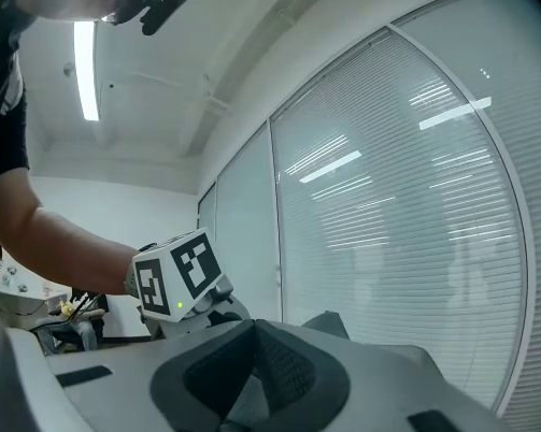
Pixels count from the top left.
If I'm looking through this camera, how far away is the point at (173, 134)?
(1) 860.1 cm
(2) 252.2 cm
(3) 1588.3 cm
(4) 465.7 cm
2
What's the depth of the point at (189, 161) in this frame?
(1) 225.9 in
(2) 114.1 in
2
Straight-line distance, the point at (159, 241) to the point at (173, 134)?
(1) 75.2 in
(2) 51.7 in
1
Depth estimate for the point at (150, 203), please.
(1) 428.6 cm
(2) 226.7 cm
2
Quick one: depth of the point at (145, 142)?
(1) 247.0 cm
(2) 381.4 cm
1
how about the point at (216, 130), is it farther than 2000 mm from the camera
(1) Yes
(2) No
1
